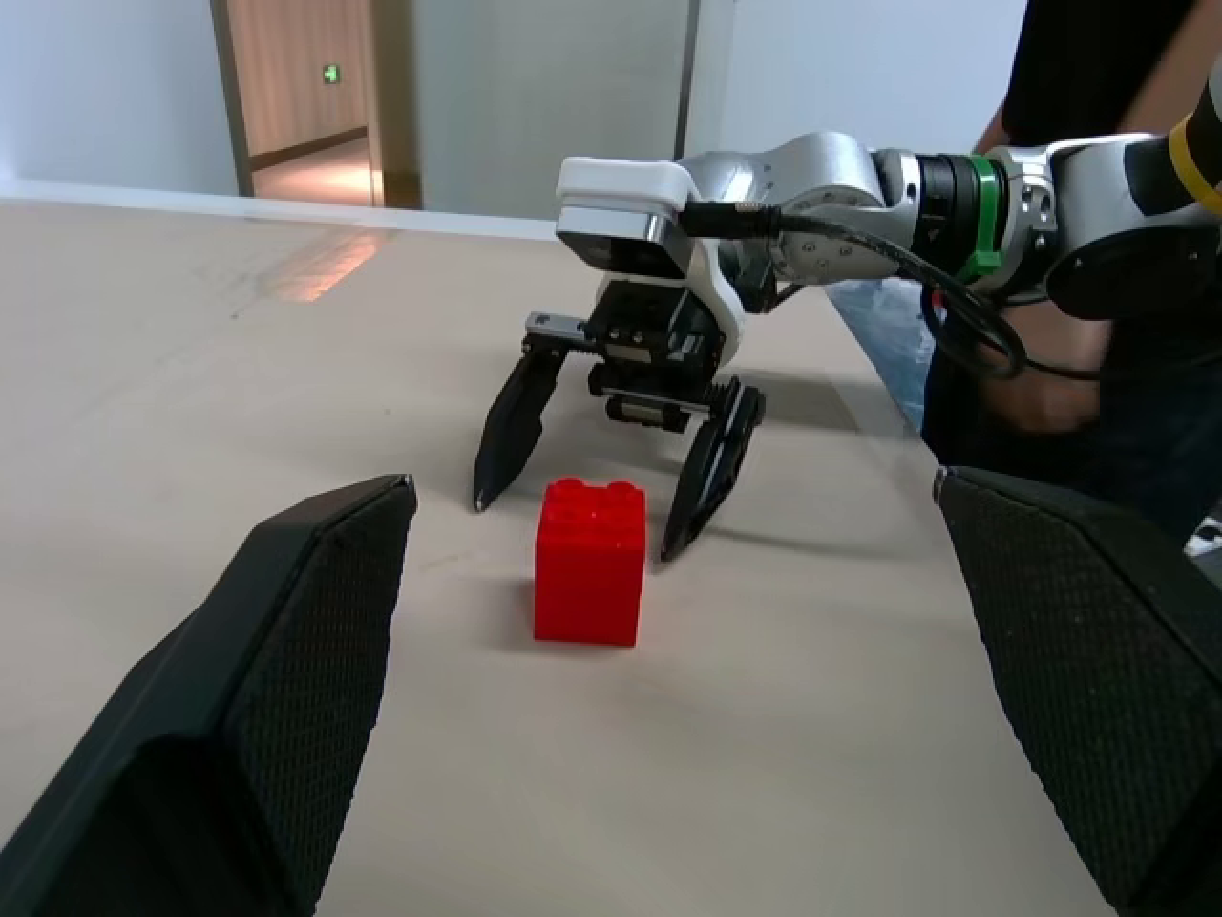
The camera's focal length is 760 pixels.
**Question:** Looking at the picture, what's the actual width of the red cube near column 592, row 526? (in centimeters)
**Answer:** roughly 3.0 cm

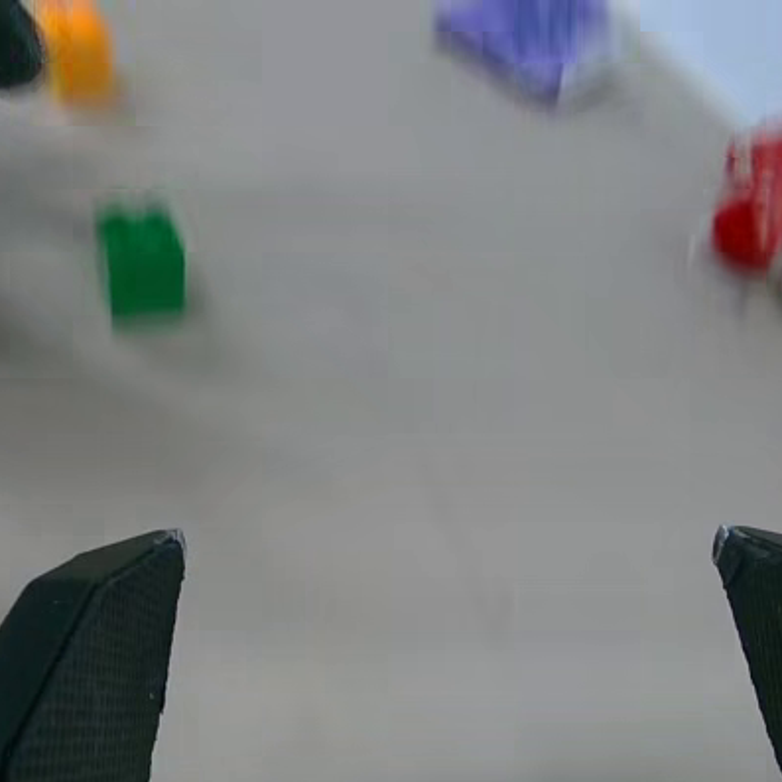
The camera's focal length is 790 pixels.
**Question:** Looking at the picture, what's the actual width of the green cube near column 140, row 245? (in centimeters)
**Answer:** roughly 3.1 cm

